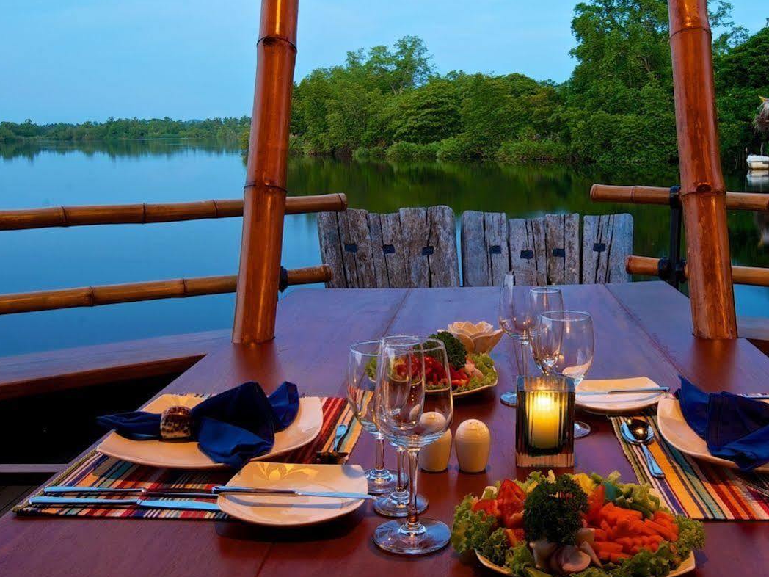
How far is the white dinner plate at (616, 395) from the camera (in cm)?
149.1
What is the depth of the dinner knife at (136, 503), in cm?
112.4
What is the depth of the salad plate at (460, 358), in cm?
158.7
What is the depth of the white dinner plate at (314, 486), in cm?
109.0
